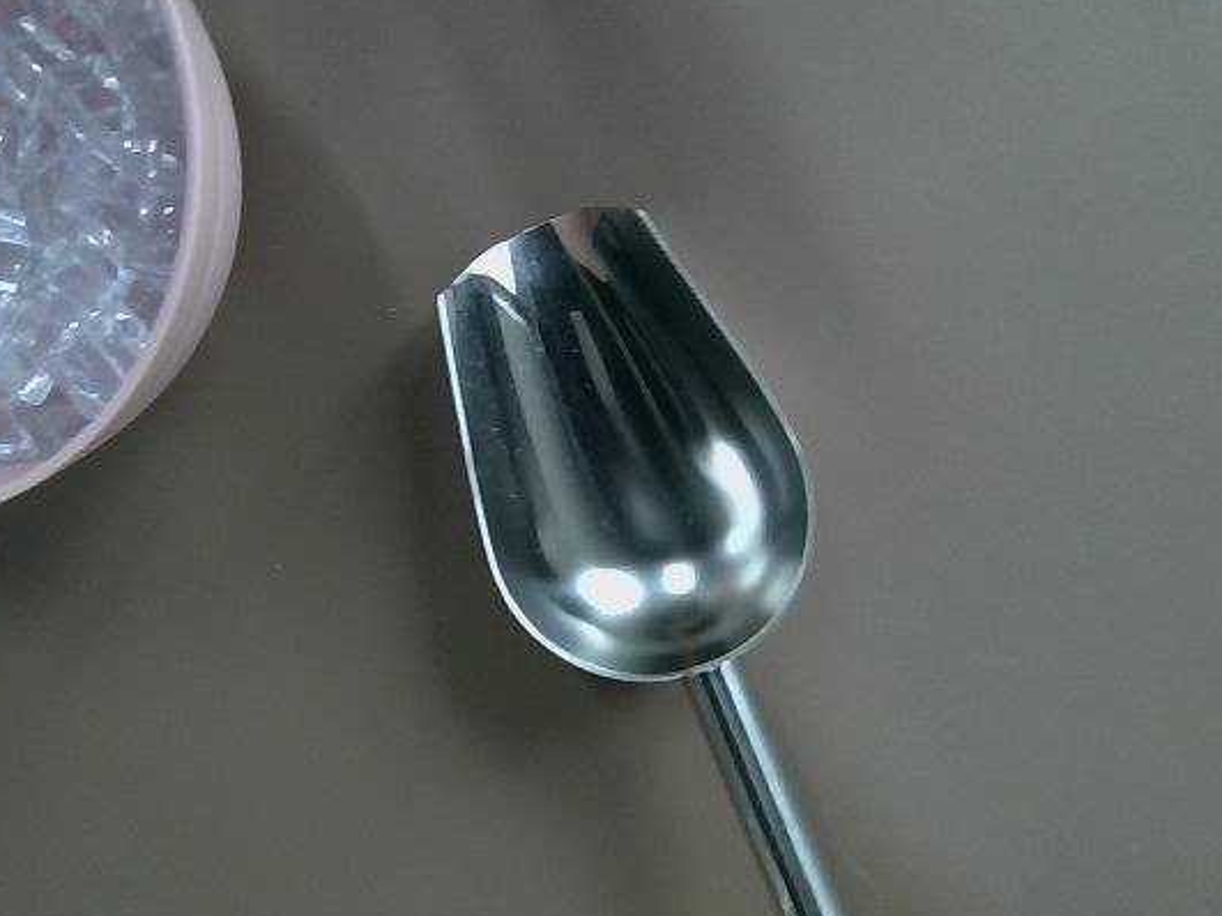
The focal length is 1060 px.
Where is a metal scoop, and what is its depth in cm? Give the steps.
Position in the image: (634, 466)
Edges: (533, 633), (802, 571)
Size in the image = √((802 - 533)² + (633 - 571)²) = 276 px
Actual size ≈ 8.0 cm
Depth = focal length · actual size / size in the image = 1060 · 8.0 / 276 = 30.7 cm
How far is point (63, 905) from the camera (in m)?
0.40
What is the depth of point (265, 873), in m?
0.39
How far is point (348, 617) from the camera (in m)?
0.37
